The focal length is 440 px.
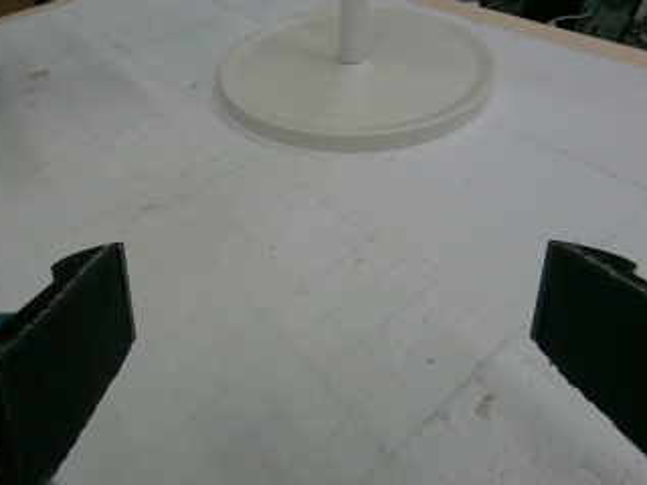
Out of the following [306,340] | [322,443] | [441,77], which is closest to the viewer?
[322,443]

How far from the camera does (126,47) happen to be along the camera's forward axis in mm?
409

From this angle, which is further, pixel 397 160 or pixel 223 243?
pixel 397 160

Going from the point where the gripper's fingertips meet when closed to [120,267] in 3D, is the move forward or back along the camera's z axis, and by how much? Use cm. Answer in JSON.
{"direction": "back", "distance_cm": 2.5}

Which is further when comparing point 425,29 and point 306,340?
point 425,29

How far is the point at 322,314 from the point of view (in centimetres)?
19.8

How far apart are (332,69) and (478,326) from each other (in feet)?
0.745

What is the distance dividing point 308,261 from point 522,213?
0.377ft

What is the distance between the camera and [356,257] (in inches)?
8.66

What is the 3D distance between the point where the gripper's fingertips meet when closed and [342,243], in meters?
0.115

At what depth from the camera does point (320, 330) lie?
0.631ft

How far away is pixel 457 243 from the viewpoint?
0.736 feet

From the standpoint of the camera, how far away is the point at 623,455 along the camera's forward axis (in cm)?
15.7

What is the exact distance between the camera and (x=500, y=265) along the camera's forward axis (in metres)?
0.214

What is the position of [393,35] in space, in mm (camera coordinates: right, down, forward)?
(57, -173, 371)

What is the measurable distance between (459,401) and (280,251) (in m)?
0.107

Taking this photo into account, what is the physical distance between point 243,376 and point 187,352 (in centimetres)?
2.8

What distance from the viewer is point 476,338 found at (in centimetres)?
18.8

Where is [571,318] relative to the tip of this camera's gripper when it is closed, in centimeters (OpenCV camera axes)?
(4.5, 0.7, -3.1)

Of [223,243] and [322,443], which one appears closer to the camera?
[322,443]

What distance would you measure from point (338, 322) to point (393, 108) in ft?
0.535

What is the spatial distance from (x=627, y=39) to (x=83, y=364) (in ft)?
6.431

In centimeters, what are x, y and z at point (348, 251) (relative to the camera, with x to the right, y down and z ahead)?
(1.2, 0.5, 22.3)

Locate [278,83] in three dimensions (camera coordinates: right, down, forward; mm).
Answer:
(-34, -118, 323)

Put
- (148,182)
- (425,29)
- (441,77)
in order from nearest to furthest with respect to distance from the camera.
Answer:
1. (148,182)
2. (441,77)
3. (425,29)

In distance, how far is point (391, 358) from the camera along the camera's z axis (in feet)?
0.599

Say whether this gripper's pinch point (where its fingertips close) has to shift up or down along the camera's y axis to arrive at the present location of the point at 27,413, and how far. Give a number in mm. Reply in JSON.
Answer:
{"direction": "down", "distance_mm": 18}
